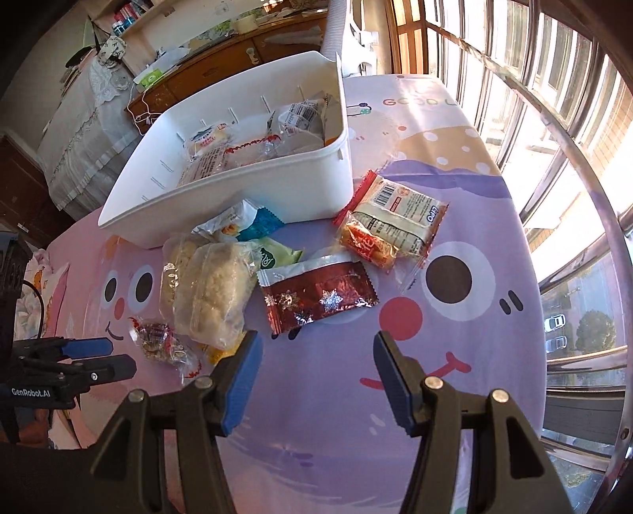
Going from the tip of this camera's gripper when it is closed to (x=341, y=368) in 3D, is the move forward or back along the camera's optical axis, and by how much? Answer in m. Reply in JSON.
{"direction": "forward", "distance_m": 0.042}

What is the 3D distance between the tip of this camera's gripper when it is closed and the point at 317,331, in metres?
0.058

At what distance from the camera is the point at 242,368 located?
0.089 m

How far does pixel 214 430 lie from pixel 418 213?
0.648ft

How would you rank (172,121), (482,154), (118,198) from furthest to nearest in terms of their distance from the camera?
(172,121)
(118,198)
(482,154)

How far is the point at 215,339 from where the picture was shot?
153 mm

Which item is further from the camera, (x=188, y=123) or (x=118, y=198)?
(x=188, y=123)

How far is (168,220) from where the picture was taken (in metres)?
0.207

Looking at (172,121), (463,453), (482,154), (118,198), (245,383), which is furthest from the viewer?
(172,121)

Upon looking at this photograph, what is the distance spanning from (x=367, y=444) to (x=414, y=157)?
0.891ft

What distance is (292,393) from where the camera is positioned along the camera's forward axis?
0.568 ft

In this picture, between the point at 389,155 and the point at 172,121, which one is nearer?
the point at 389,155

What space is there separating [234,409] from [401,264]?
0.485 feet

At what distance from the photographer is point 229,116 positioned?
1.061 feet

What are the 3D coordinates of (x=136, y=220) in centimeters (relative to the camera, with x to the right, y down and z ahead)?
(-19.2, -5.5, 20.1)

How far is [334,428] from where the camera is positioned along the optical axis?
0.155m

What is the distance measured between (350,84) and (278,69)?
13.0cm

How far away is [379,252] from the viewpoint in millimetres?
174

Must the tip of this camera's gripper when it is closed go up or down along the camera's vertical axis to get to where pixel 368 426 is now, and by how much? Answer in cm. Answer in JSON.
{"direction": "down", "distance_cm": 7.7}

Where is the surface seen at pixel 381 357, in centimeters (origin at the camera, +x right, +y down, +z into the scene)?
(2.9, 3.8, 10.1)

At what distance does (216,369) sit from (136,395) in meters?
0.036

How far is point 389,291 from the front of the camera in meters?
0.183

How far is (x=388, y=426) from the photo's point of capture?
0.146 m

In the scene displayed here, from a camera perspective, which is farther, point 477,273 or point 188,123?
point 188,123

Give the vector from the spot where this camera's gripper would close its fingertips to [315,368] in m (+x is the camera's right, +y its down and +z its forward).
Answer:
(-0.003, 0.037, 0.047)

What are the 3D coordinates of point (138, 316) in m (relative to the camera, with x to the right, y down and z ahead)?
(-0.232, 0.058, 0.248)

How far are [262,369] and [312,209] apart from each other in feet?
0.461
